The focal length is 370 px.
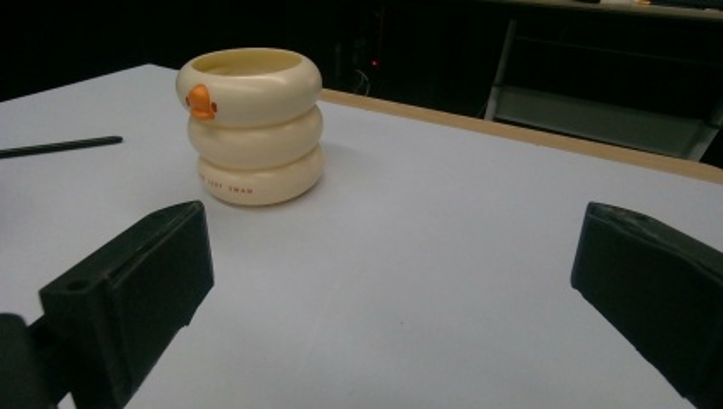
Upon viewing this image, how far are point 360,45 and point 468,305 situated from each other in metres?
1.793

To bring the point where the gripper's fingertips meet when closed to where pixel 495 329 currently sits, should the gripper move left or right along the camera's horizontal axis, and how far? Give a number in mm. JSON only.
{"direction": "right", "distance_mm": 64}

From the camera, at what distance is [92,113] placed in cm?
42.6

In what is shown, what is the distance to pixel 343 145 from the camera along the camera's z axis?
37.5cm

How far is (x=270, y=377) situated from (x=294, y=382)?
0.012 meters

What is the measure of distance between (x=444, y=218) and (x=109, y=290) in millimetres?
245

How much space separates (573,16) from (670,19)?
195 mm

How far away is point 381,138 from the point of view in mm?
392

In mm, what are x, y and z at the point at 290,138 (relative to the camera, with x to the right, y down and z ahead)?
(-49, -47, 261)

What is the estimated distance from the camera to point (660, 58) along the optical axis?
1.253 metres

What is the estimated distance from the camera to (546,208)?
0.964 feet

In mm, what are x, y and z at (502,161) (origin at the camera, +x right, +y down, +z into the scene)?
(137, -43, 358)

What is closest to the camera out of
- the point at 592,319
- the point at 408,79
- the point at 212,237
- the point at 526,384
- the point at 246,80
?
the point at 526,384

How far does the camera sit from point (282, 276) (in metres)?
0.228

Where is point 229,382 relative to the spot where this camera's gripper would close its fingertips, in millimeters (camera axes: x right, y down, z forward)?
(-70, 75, 60)

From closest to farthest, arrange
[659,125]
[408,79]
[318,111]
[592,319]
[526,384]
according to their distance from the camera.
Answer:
[526,384] < [592,319] < [318,111] < [659,125] < [408,79]

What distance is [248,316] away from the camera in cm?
20.3

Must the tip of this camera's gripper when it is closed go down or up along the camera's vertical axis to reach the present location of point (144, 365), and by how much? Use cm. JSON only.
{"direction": "down", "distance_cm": 2.0}

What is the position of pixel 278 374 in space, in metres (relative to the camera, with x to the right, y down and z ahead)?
(-0.039, 0.081, 0.176)

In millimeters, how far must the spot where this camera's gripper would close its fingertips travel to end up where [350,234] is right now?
151

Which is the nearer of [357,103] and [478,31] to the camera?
[357,103]

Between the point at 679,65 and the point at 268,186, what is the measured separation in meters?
1.562

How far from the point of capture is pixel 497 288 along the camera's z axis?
0.223m

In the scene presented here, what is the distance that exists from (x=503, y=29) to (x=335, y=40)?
2.359 ft

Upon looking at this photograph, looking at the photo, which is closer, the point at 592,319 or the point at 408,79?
the point at 592,319

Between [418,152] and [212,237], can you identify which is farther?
[418,152]

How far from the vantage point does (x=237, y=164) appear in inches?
10.15
